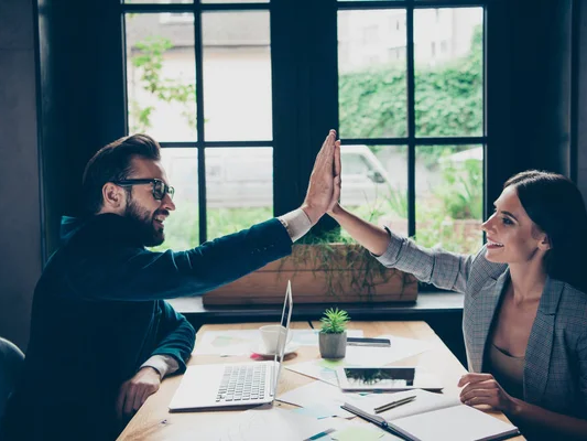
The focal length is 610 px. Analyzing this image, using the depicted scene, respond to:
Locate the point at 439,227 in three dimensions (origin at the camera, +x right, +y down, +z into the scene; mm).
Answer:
(742, 36, 3083)

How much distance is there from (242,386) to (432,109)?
1.83 metres

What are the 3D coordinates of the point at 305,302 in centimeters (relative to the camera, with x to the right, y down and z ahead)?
(6, 38, 283)

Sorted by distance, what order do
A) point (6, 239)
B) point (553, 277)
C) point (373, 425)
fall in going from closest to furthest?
point (373, 425), point (553, 277), point (6, 239)

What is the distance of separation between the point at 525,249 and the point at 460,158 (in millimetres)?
1059

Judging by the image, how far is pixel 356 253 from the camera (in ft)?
9.26

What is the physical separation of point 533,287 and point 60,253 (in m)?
1.59

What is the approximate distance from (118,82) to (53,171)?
0.56 meters

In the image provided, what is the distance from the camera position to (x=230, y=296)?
2837 millimetres

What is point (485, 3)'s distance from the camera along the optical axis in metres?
3.00

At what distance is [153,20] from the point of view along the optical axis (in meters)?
3.02

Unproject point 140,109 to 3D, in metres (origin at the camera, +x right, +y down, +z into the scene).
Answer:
(-0.77, -0.55, 3.07)

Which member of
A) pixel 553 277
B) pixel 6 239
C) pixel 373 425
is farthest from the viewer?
pixel 6 239

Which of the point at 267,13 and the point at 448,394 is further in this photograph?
the point at 267,13

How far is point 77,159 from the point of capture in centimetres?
294

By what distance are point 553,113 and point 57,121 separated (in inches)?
90.1

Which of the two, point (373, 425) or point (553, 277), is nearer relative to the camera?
point (373, 425)

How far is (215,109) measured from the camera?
3.05 metres

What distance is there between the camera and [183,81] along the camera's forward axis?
3052 millimetres

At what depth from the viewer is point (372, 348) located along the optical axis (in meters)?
2.17

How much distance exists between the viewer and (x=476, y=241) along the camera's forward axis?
3080 millimetres

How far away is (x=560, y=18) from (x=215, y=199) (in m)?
1.83

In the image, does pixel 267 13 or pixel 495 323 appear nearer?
pixel 495 323
